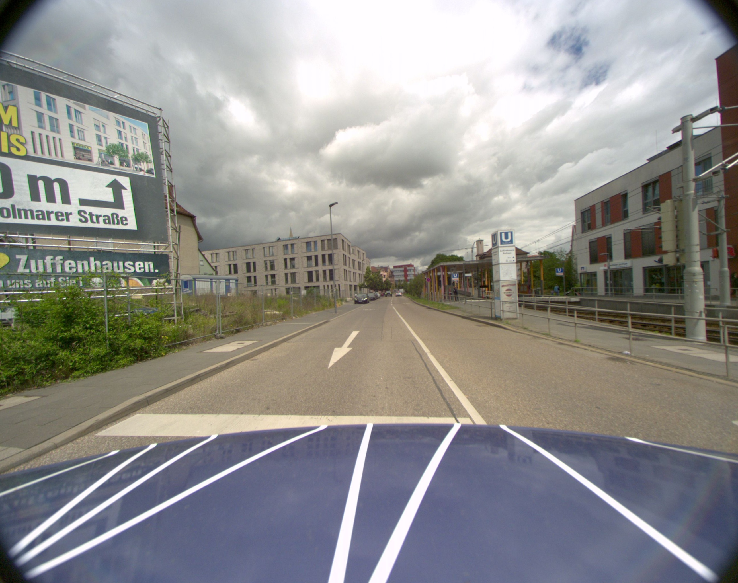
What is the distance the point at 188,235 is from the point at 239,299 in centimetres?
1935

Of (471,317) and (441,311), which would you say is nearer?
(471,317)

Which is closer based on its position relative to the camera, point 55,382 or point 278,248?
point 55,382

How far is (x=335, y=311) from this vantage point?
22298 mm

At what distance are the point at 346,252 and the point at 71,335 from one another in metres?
55.3

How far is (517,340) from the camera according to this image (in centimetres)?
846

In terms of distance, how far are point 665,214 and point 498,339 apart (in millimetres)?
5611

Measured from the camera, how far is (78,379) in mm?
4898

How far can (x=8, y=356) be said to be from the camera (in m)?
4.24

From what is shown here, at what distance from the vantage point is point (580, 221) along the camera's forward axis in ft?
108

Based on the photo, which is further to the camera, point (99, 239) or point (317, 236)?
point (317, 236)

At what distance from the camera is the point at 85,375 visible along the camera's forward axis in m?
4.94

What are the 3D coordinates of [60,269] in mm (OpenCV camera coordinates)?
(-7921, -646, 6628)

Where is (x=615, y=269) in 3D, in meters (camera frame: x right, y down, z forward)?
(26.31, -2.71, 27.78)

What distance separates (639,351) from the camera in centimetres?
697

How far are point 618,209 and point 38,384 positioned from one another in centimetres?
4050

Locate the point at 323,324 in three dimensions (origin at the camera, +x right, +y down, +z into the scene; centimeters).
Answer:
(-236, 150, 1288)

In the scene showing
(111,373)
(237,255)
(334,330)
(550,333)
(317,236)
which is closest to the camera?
(111,373)

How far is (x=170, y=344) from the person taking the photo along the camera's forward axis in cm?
693

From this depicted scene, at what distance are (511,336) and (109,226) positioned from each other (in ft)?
43.0

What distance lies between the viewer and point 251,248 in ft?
206

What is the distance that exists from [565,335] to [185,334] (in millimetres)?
12473

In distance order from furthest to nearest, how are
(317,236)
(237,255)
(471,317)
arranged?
(237,255), (317,236), (471,317)
